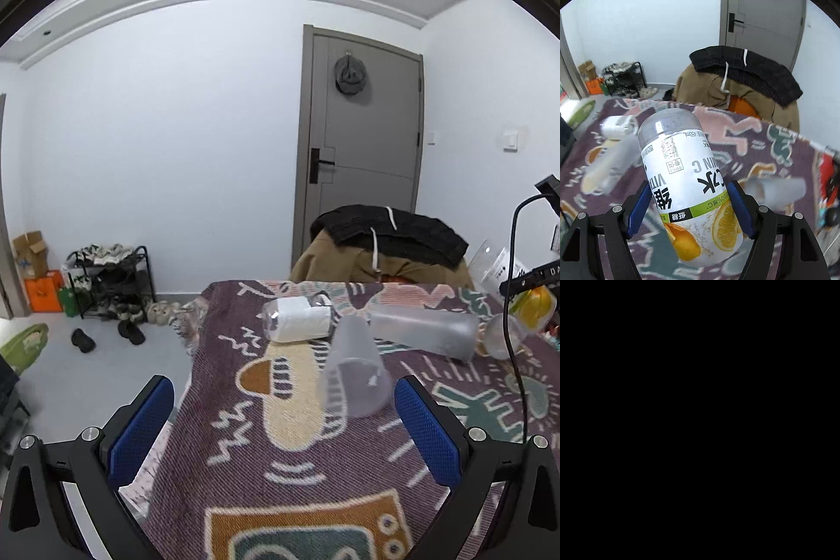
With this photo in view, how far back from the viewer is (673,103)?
0.389m

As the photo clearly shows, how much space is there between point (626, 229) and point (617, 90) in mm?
2180

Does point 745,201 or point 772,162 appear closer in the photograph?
point 745,201

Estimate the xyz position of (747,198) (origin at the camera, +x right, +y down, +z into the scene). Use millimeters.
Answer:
(33, 39, 81)

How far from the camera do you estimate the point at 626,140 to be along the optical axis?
27.9 centimetres

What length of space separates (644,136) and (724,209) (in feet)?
0.270

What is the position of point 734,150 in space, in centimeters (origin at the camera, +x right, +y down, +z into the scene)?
(9.0, 2.7, 33.7)

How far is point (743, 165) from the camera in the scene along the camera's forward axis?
0.312m

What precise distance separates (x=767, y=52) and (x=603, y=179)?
5.445ft

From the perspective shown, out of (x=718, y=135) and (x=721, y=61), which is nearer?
(x=718, y=135)

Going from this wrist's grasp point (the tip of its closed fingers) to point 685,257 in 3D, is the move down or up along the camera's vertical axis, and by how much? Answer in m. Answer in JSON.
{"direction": "down", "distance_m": 0.038}

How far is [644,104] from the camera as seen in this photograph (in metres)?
0.397

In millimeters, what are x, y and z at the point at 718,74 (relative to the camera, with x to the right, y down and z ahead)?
(83, -273, 501)

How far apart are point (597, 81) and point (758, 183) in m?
2.583

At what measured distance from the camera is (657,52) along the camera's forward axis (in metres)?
1.346

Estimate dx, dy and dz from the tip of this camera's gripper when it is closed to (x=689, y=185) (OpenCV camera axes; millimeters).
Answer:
(3, -15, -45)

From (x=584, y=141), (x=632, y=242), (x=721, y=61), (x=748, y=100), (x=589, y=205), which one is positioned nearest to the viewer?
(x=632, y=242)

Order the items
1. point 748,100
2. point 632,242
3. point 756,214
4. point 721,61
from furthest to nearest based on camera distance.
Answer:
point 748,100, point 721,61, point 632,242, point 756,214

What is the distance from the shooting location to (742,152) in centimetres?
33.5

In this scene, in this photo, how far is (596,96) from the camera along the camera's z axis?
1840mm

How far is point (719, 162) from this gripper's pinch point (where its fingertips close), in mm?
199

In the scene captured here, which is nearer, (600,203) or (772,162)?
(600,203)

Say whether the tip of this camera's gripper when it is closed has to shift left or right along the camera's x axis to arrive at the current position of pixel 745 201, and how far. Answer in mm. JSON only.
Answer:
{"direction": "right", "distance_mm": 40}

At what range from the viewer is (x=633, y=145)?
0.284m

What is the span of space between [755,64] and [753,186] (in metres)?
0.451

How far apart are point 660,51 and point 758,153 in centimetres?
163.8

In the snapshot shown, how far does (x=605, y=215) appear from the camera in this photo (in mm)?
54
